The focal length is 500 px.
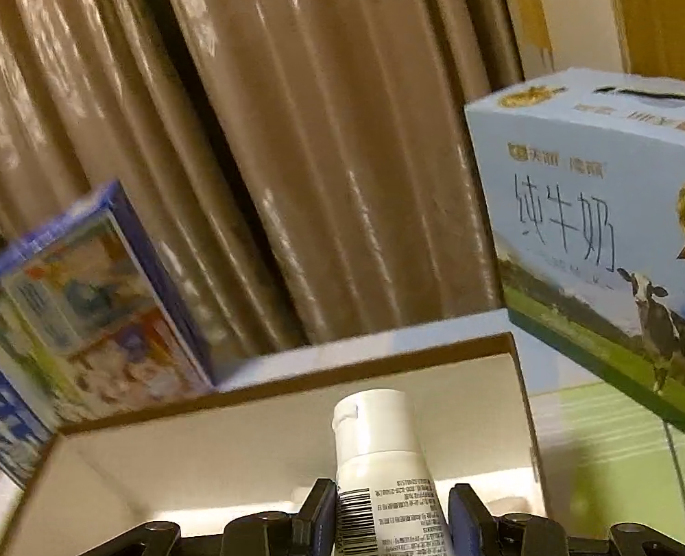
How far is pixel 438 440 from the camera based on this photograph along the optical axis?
0.302 meters

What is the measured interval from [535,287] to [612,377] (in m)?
0.094

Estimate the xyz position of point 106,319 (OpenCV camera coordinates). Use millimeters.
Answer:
(-223, 31, 448)

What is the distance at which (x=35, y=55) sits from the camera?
126.9 centimetres

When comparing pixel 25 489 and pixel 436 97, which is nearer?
pixel 25 489

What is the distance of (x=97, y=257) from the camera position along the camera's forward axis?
425 mm

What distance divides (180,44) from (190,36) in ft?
0.237

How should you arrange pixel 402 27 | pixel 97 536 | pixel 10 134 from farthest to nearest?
pixel 10 134 > pixel 402 27 > pixel 97 536

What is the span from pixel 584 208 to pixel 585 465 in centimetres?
17.0

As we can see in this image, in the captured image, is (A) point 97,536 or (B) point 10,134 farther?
(B) point 10,134

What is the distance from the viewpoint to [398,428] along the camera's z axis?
13.8cm

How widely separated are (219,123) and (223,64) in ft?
0.595

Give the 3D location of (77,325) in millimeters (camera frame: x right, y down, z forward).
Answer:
(-251, 35, 440)

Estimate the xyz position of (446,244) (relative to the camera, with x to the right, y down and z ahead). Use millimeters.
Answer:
(286, -97, 1417)

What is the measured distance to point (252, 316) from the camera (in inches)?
62.00

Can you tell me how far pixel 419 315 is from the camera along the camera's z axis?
1.559 meters

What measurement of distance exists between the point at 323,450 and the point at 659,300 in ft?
0.761

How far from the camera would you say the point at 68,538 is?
0.316m

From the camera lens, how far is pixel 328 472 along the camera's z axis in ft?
1.083

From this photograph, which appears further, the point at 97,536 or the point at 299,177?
the point at 299,177

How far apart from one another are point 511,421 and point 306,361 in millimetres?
261

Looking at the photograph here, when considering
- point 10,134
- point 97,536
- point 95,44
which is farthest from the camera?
point 10,134

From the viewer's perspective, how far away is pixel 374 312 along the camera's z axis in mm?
1564
